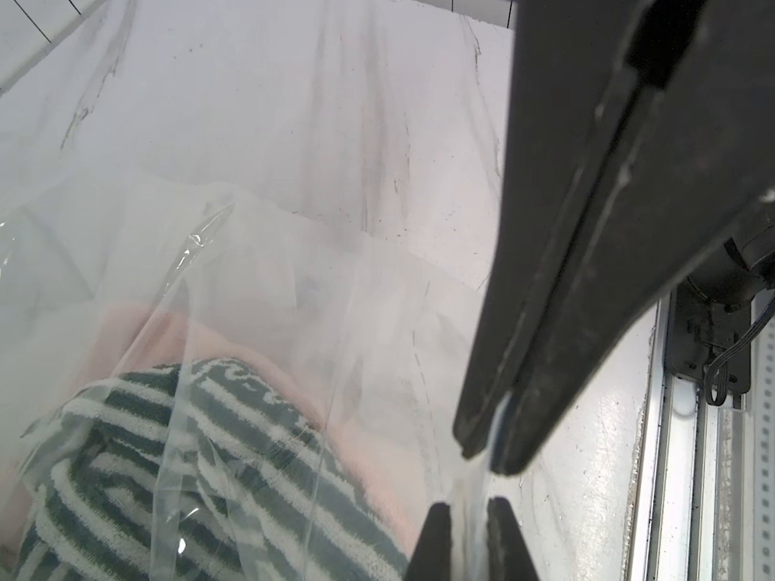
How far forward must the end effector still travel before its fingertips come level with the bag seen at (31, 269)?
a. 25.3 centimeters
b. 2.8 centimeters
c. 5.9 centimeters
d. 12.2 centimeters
a
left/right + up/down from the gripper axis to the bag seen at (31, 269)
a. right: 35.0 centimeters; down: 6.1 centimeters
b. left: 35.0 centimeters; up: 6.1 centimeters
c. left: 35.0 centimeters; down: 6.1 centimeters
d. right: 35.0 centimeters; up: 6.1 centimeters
c
